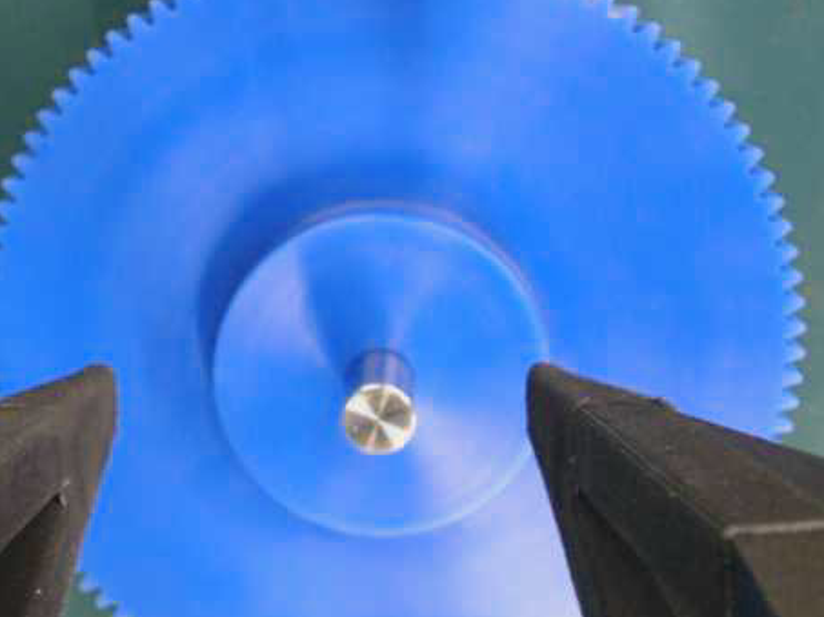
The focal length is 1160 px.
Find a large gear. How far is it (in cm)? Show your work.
Pixel: (430, 161)
Opposite edges: (118, 603), (634, 17)
Apparent span = √((634 - 118)² + (603 - 17)²) = 781 px
Actual span ≈ 15.1 cm
Depth = focal length · actual span / apparent span = 1160 · 15.1 / 781 = 22.4 cm
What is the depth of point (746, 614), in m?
0.092
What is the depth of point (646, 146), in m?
0.207
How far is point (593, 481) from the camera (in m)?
0.131
